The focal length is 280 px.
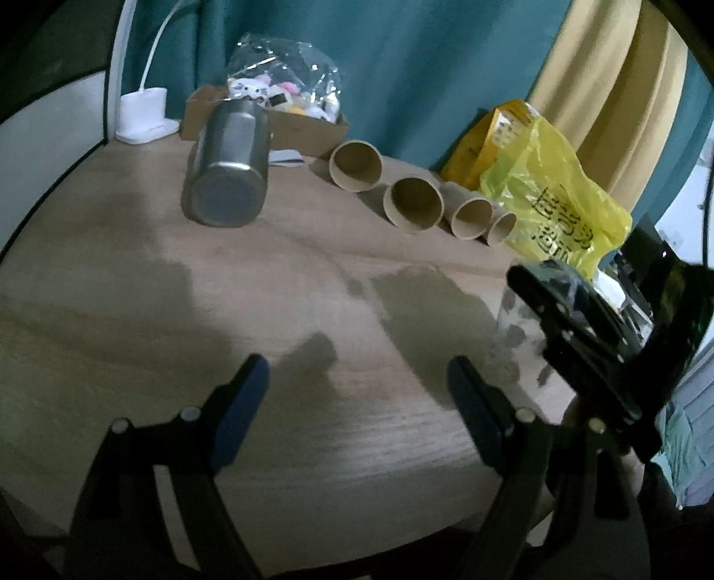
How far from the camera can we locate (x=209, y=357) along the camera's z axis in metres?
0.148

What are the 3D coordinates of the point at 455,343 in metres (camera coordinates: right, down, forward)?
(0.090, 0.048, 0.234)

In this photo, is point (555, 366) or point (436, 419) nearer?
point (555, 366)

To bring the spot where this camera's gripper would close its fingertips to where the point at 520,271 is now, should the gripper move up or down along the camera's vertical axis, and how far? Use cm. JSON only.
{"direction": "up", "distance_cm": 4.8}

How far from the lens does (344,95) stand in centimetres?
43.0

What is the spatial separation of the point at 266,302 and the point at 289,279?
32 mm

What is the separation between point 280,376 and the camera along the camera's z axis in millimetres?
159

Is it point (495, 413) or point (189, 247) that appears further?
point (189, 247)

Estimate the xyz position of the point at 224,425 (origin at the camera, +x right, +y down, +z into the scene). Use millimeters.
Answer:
(-41, 42, 70)

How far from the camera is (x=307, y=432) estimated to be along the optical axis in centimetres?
14.1

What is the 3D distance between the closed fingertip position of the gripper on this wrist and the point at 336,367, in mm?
53

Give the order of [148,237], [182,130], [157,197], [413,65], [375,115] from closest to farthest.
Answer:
[148,237] → [157,197] → [182,130] → [413,65] → [375,115]

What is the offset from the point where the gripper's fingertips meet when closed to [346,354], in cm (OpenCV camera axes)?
(-0.6, 1.0, 5.8)

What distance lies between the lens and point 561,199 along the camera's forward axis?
0.402m

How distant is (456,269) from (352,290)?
6.07 inches

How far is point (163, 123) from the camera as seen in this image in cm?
30.3

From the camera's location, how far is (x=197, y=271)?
18.5 cm

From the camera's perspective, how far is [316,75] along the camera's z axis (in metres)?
0.343

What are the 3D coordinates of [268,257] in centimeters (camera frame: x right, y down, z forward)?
(-7.4, -2.8, 22.2)

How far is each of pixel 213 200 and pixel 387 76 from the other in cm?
44.7

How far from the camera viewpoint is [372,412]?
16.5cm

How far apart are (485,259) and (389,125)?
1.139ft

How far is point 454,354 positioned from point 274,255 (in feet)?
0.584

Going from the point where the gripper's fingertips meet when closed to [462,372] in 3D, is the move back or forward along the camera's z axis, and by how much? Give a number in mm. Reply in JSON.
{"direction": "back", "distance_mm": 31}

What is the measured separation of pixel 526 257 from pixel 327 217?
38.1cm

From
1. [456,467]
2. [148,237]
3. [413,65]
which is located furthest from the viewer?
[413,65]

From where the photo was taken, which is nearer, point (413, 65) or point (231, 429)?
point (231, 429)
